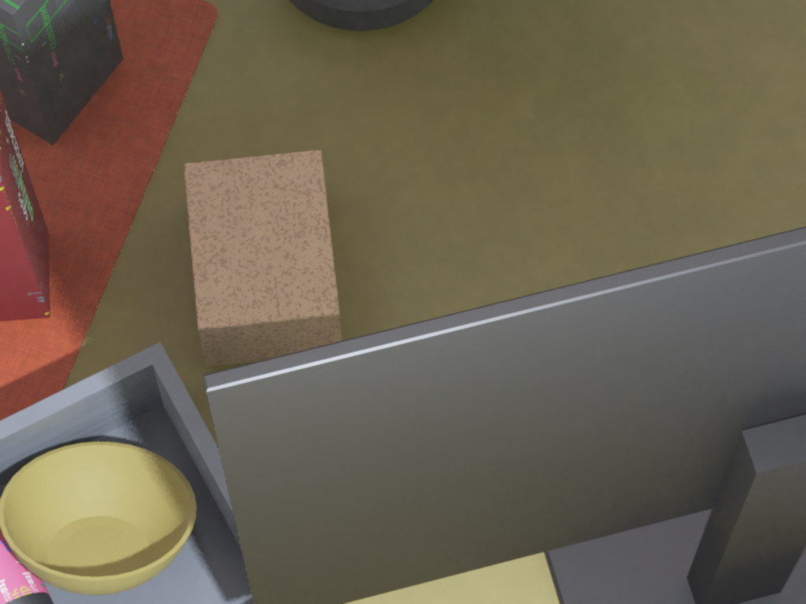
### From the camera, how far is point column 17, row 45?
1.49 metres.

### depth of point column 774, row 592
1.47 metres.

### Depth reading at point column 90, row 571?
1.46 metres.

### Estimate the distance from the camera to the box seen at column 261, row 256.
1.51 metres.

### What depth does the camera see the bowl seen at column 97, row 517 at?
1.50 metres.

